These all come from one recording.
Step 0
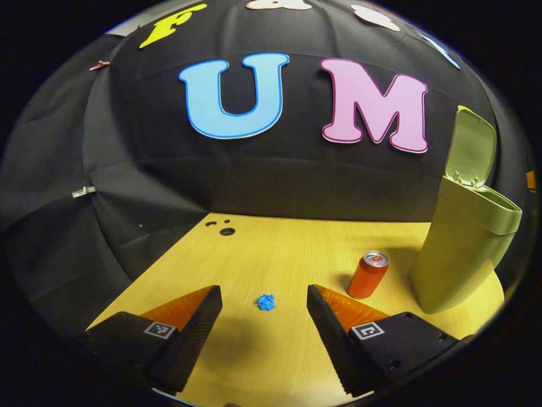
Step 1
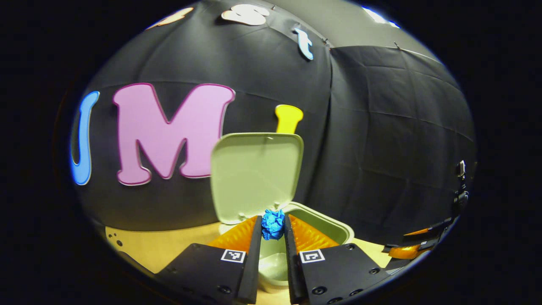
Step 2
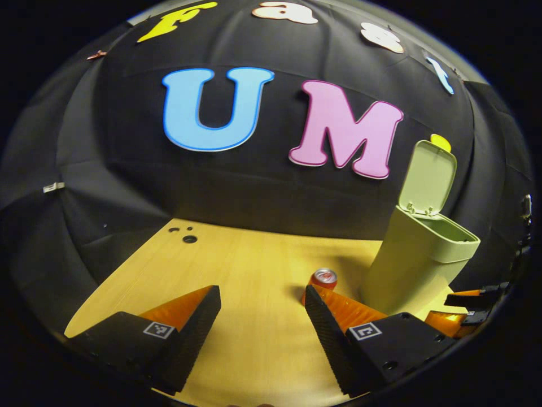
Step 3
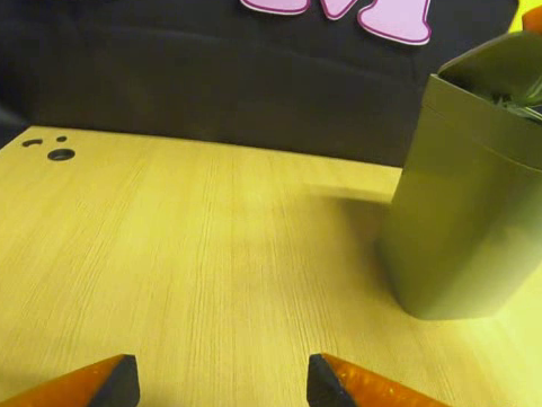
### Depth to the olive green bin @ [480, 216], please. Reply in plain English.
Close to 31.3 cm.

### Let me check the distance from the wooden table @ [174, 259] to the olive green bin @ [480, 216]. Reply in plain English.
34.8 cm

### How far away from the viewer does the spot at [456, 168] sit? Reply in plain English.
About 34.1 cm.

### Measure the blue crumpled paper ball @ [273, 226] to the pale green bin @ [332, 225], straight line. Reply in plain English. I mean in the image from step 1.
Estimated: 19.4 cm.

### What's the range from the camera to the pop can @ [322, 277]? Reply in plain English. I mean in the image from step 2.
The depth is 34.1 cm.

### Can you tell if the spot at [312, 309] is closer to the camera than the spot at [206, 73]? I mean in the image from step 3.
Yes.

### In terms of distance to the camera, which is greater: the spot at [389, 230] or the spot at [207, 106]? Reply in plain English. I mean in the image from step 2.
My answer is the spot at [207, 106].

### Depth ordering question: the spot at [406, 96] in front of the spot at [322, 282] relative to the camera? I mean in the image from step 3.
No.

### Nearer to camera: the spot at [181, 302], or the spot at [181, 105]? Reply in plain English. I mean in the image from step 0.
The spot at [181, 302] is nearer.

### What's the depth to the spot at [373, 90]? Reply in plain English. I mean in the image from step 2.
The camera is 40.0 cm from the spot at [373, 90].

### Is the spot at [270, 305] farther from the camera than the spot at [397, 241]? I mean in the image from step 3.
No.

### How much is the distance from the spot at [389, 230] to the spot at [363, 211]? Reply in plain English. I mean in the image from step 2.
It comes to 25.5 cm.

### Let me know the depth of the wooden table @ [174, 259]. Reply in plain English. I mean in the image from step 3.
Approximately 42.2 cm.

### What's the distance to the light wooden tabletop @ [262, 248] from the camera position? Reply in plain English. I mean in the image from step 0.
It's 49.3 cm away.

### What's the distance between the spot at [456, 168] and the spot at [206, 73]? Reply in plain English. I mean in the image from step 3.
roughly 45.3 cm

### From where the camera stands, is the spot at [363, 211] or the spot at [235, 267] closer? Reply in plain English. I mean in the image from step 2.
The spot at [235, 267], I think.

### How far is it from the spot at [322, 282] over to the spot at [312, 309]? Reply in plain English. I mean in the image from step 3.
My estimate is 5.4 cm.

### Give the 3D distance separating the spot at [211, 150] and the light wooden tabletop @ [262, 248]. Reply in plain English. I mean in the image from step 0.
Estimated: 36.7 cm.

